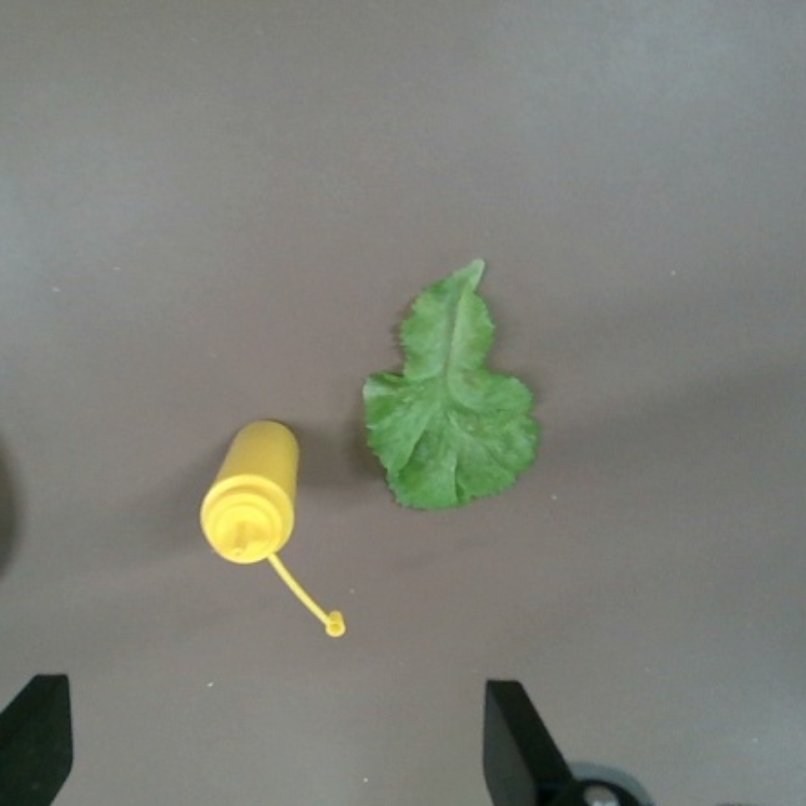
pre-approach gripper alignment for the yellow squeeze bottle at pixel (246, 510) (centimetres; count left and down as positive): [+2.9, -0.3]
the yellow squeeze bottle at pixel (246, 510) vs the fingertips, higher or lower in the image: higher
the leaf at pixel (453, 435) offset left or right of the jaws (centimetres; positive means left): -9.9
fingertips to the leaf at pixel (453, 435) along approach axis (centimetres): 32.7
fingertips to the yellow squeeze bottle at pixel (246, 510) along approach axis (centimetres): 18.8
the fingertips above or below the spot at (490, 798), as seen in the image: above
